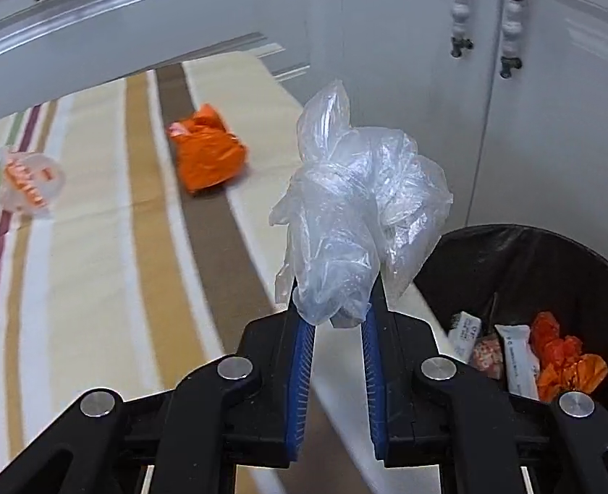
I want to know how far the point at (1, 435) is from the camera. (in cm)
16.6cm
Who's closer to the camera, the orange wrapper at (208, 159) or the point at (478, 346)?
The orange wrapper at (208, 159)
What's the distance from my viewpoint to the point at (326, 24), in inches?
29.1in
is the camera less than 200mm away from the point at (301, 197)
Yep
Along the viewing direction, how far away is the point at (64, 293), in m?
0.224m
